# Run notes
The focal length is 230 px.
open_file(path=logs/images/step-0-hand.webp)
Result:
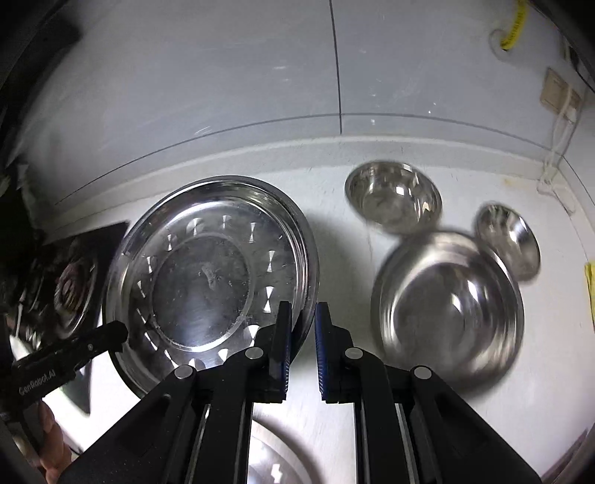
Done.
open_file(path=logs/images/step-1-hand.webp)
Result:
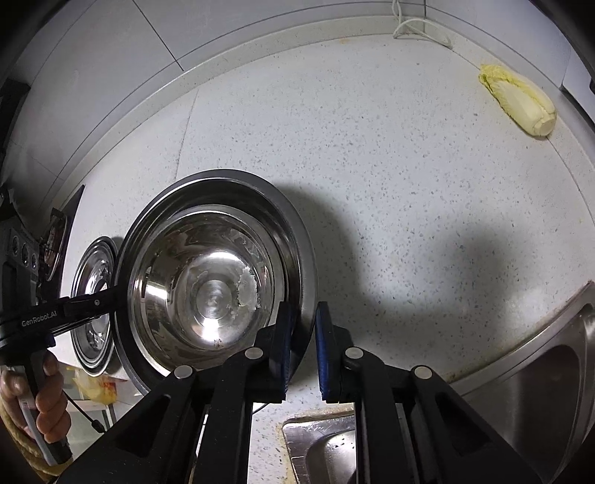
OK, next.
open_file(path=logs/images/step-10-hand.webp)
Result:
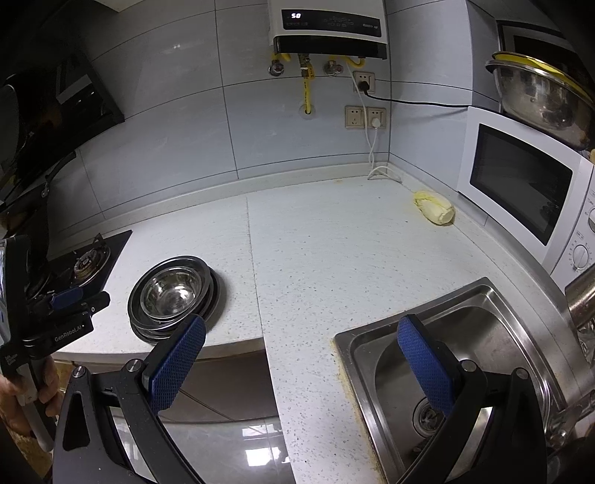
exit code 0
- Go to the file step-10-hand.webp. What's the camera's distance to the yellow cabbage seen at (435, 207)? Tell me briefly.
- 528 mm from the camera.
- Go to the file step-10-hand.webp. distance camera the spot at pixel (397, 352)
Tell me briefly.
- Somewhere near 311 mm.
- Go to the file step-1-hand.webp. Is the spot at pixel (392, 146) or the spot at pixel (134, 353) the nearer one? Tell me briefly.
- Going with the spot at pixel (134, 353).
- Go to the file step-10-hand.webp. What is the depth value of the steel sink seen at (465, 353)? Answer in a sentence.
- The depth is 321 mm.
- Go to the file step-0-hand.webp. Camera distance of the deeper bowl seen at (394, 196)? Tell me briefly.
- About 289 mm.
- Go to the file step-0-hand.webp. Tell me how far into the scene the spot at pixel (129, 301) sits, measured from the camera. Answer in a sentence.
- Its depth is about 141 mm.
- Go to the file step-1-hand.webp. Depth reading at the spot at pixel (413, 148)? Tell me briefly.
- Estimated at 190 mm.
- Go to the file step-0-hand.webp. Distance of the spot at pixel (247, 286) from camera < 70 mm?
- no
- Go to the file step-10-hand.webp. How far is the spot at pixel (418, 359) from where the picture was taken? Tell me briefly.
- 82 mm or so.
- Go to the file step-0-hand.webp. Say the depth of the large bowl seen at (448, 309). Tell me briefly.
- 208 mm or so.
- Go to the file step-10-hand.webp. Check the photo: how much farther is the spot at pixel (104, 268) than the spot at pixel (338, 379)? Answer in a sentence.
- The spot at pixel (104, 268) sits 221 mm further back.
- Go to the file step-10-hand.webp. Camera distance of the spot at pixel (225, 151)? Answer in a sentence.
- It's 673 mm away.
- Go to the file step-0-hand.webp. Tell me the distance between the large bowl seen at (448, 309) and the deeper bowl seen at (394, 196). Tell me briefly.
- Estimated: 165 mm.
